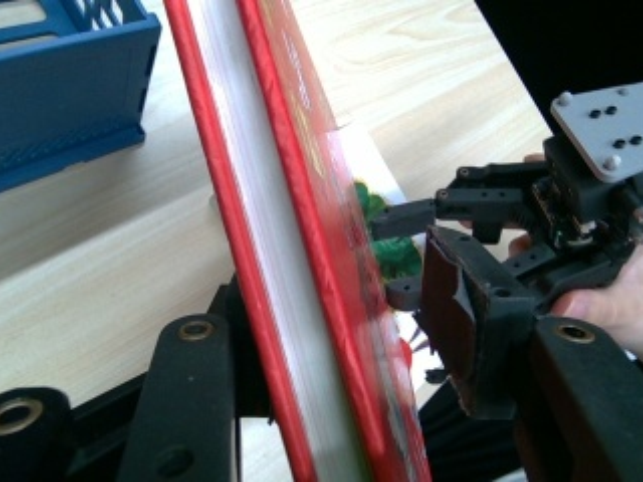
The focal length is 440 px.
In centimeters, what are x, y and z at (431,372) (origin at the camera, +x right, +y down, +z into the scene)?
(7.7, 9.2, 30.5)

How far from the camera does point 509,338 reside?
7.8 cm

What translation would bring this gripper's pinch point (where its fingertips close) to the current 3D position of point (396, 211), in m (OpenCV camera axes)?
(0.036, -0.024, 0.155)

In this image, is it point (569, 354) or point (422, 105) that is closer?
point (569, 354)

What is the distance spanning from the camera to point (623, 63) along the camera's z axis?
2.736 feet

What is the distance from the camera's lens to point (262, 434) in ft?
0.822

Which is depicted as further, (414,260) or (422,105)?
(422,105)

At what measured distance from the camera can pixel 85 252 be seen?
0.758 ft

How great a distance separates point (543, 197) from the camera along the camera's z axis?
9.36 inches

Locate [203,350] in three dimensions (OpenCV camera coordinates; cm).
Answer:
(-1.9, 1.8, 7.0)

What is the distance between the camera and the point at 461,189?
0.875ft

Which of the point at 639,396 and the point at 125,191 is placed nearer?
the point at 639,396

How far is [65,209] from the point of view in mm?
231

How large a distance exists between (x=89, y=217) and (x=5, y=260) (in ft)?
0.143

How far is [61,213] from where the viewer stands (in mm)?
230

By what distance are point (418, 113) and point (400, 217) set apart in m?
0.150

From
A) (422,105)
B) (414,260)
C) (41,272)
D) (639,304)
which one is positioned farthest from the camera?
(422,105)

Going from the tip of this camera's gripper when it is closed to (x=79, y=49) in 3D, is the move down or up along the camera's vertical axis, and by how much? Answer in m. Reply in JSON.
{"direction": "up", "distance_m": 0.080}

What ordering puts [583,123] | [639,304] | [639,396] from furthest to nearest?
[639,304] → [583,123] → [639,396]

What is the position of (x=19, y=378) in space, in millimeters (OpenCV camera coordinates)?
(-144, 65, 205)

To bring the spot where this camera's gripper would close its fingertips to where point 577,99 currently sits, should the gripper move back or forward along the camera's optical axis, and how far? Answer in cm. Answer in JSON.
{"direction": "forward", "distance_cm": 9.0}

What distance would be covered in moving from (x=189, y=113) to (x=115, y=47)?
0.102 m

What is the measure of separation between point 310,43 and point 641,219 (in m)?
0.259

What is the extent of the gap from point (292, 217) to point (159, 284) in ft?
0.642

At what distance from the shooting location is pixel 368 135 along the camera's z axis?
344mm

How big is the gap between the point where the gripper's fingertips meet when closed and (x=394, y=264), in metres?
0.199

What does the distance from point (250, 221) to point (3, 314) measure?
7.97 inches
